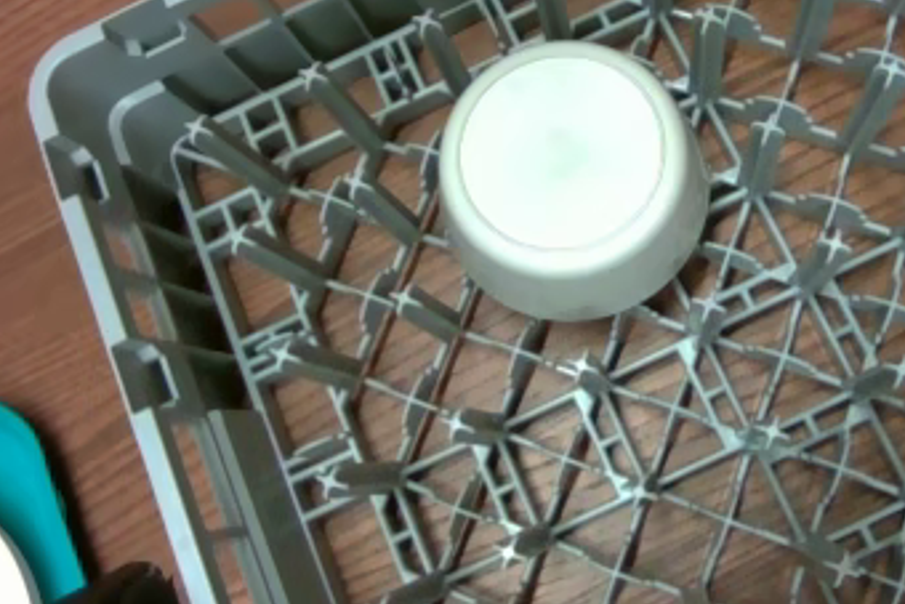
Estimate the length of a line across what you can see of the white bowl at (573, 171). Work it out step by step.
Physical span ≈ 11.0 cm
Edge pixels: (573, 43), (573, 317)
Apparent span = 317 − 43 = 274 px
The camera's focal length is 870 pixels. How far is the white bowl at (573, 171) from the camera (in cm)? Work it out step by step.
Distance from the camera = focal length × physical span ÷ apparent span = 870 × 11.0 ÷ 274 = 34.9 cm
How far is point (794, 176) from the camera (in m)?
0.416
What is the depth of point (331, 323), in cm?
42.5
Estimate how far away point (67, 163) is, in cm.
35.8
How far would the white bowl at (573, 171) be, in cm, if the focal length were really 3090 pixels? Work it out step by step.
Distance from the camera = focal length × physical span ÷ apparent span = 3090 × 11.0 ÷ 274 = 124.1 cm
